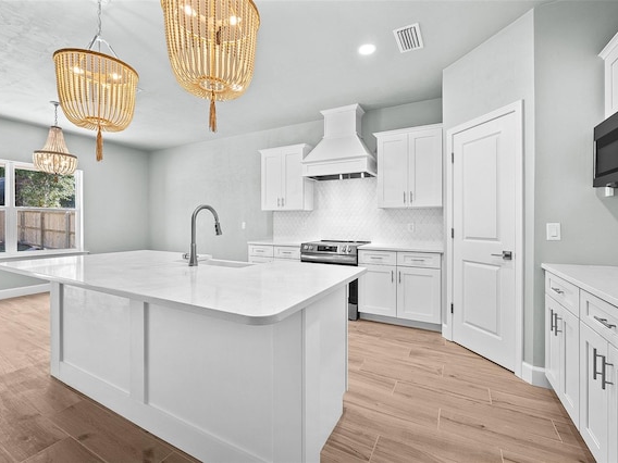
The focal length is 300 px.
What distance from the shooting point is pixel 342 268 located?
198cm

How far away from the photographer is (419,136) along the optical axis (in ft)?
11.6

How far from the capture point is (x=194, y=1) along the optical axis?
1326mm

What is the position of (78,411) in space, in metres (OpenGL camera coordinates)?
(-1.47, -1.15, -1.96)

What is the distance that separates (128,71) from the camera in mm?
1843

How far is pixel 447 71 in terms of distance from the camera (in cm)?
311

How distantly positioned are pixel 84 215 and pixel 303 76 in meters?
4.93

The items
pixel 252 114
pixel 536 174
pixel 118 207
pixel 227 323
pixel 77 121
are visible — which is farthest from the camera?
pixel 118 207

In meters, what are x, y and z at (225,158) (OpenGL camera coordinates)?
(-1.56, 1.38, -5.69)

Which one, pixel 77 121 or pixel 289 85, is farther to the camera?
pixel 289 85

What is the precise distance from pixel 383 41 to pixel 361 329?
2936mm

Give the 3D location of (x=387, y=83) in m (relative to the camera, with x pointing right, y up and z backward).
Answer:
(0.91, 1.72, -3.45)

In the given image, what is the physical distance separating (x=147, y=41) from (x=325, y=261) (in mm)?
2902

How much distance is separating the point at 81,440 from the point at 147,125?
15.1ft

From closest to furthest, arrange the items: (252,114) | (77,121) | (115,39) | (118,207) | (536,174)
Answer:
(77,121)
(536,174)
(115,39)
(252,114)
(118,207)

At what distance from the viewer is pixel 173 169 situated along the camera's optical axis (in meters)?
6.39

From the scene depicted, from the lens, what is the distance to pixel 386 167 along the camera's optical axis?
379 cm

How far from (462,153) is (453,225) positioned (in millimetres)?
713

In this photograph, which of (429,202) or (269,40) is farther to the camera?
(429,202)

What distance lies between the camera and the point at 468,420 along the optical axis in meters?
1.83

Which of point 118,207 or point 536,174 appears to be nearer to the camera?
point 536,174

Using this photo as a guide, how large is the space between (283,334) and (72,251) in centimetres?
584

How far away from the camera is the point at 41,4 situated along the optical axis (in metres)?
2.27
